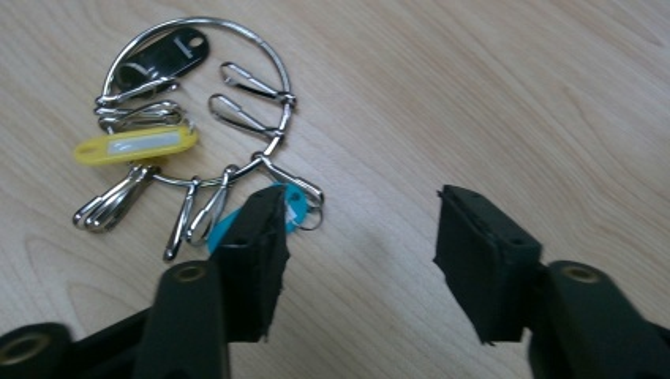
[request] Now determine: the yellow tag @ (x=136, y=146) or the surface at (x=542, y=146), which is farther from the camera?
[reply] The surface at (x=542, y=146), by depth.
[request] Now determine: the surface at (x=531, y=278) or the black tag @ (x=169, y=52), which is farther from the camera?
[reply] The black tag @ (x=169, y=52), by depth.
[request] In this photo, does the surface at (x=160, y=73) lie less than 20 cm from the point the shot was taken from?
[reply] Yes
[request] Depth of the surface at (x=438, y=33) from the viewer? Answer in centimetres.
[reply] The depth is 17.7 cm.
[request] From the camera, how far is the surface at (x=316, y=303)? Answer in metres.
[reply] 0.149 m, roughly.
